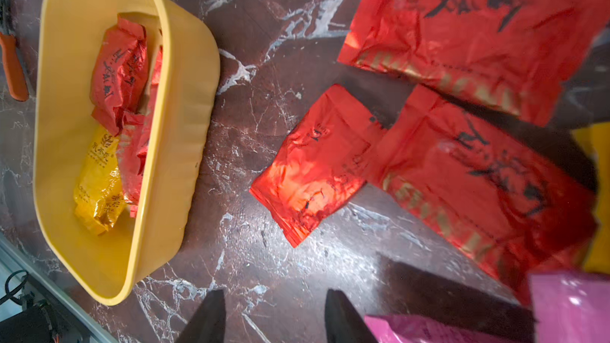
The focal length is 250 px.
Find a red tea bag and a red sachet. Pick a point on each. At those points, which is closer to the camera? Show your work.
Red tea bag: pixel (120, 68), depth ~ 22.5 cm
Red sachet: pixel (311, 179), depth ~ 16.0 cm
Depths: 16.0 < 22.5
Answer: red sachet
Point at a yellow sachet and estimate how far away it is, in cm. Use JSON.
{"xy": [97, 190], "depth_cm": 24.6}
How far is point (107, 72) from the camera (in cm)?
23.1
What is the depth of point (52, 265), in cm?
41.0
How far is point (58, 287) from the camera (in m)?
0.407
